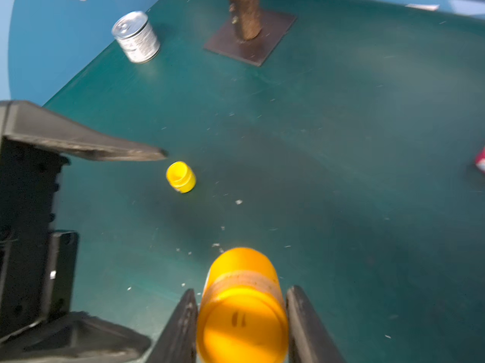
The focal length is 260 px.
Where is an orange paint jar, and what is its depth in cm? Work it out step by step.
Pixel: (241, 336)
Edge pixels: (199, 315), (286, 317)
Size in pixels = sqrt((286 - 199)^2 + (317 - 315)^2) = 87 px
Real size: about 2.8 cm
Distance = focal length * real size / size in pixels = 260 * 2.8 / 87 = 8.4 cm
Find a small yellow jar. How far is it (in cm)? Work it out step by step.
Pixel: (181, 177)
Edge pixels: (170, 166), (192, 188)
Size in pixels = sqrt((192 - 170)^2 + (188 - 166)^2) = 31 px
Real size: about 4.4 cm
Distance = focal length * real size / size in pixels = 260 * 4.4 / 31 = 36.9 cm
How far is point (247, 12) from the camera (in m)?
0.470
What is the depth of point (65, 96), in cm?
55.6
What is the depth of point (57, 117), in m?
0.141
